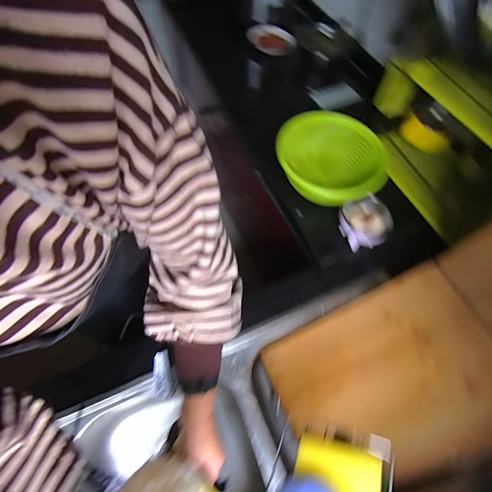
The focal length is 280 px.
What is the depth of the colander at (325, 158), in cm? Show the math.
Endpoints: (276, 157), (388, 157)
True size ≈ 28.6 cm
Apparent size = 388 - 276 = 112 px
Distance from the camera = focal length · true size / apparent size = 280 · 28.6 / 112 = 71.5 cm
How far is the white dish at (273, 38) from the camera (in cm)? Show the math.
Endpoints: (248, 28), (293, 50)
True size ≈ 18.0 cm
Apparent size = √((293 - 248)² + (50 - 28)²) = 50 px
Distance from the camera = focal length · true size / apparent size = 280 · 18.0 / 50 = 100.8 cm
